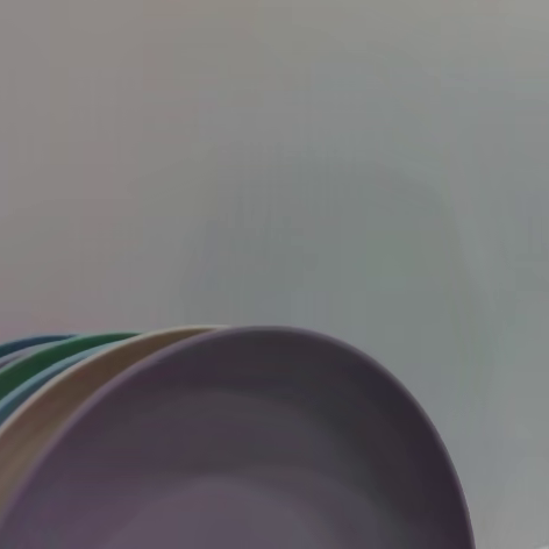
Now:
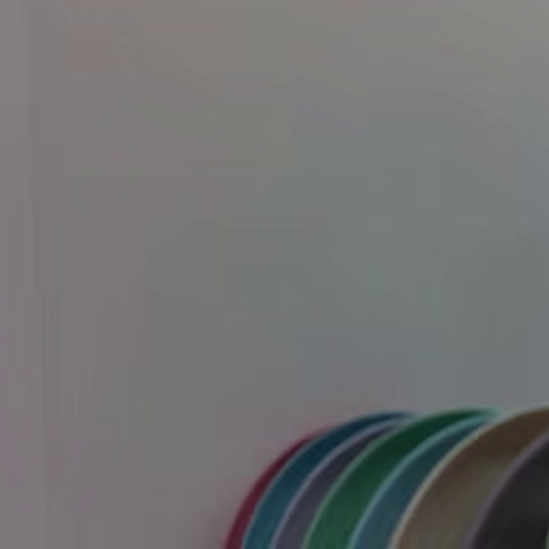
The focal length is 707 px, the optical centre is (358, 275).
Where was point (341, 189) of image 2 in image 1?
[44, 54]
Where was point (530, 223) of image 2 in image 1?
[259, 134]
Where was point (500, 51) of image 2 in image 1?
out of view
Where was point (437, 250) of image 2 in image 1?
[152, 144]
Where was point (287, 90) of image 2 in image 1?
out of view
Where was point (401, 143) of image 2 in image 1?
[125, 17]
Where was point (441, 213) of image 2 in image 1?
[162, 104]
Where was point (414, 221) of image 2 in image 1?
[129, 108]
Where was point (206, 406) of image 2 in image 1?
out of view
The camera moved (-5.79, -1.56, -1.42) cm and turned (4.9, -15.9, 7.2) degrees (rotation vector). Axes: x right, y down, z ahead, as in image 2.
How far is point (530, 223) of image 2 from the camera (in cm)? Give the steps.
Match in image 1: (259, 134)
Lens distortion: small
Corrected for the turn = (259, 134) rotated by (-4.9, 15.9, -7.2) degrees = (443, 197)
Parallax in x = 443 − 530 = -87 px
Pixels from centre = 443 − 358 = 85 px
Depth = (focal length × move right − pixels from centre × move ahead) ÷ parallax = (707 × (-5.79) − 85 × (-1.42)) ÷ (-87) = (-4093.53 − (-120.7)) ÷ (-87) = -3972.83 ÷ (-87) = 45.7 cm
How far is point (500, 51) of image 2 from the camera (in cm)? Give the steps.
Match in image 1: out of view, so can't triangulate
Depth ≈ 48.1 cm
